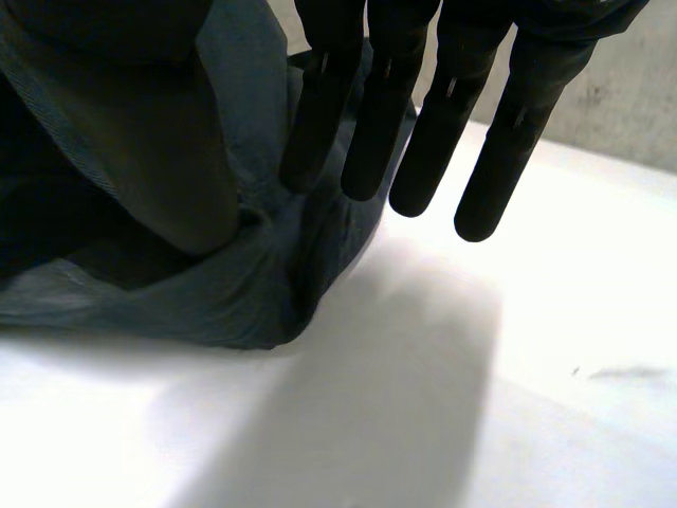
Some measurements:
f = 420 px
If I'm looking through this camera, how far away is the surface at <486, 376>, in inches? I'd estimate 10.6 inches.
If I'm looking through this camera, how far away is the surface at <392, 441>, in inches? I'd estimate 9.3 inches.
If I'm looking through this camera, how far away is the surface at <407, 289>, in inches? I'd estimate 12.7 inches.
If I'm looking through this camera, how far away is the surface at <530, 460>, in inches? I'd estimate 9.1 inches.
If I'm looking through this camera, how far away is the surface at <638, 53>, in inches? I'd estimate 20.3 inches.
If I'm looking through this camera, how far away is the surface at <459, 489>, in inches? I'd estimate 8.6 inches.
